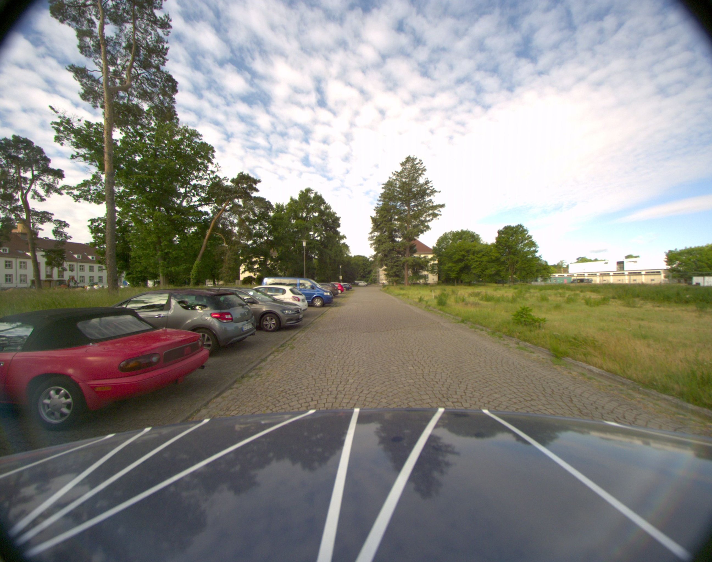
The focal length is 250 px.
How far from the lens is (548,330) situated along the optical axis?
7306 millimetres

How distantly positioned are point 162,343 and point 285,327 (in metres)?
4.37

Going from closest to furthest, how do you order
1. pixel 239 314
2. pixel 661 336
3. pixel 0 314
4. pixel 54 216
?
pixel 239 314 → pixel 661 336 → pixel 0 314 → pixel 54 216

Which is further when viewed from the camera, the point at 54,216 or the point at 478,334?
the point at 54,216

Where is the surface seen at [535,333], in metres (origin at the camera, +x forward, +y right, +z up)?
(7.01, 5.00, -1.40)

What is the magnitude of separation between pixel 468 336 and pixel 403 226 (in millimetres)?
46763

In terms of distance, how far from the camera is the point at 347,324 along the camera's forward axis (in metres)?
9.89

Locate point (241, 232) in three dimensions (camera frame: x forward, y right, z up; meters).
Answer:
(39.12, -18.15, 8.08)

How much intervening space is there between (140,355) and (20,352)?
3.50 feet

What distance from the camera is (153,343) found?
3.73 meters

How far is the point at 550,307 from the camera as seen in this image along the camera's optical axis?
46.2 ft

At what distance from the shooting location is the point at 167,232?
128 ft

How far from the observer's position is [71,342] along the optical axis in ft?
10.1

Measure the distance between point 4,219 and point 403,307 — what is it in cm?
5265

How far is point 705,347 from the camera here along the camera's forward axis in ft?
19.7

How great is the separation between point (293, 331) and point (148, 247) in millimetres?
39628

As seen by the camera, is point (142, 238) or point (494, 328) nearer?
point (494, 328)

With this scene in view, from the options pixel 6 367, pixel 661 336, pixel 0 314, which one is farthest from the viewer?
pixel 0 314

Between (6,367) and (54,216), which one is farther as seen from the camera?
(54,216)

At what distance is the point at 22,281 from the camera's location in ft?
230

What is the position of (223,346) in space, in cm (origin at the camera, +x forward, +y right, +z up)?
(533, -285, -133)

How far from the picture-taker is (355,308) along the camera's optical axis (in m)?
16.2

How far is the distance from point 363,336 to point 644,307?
15.0m
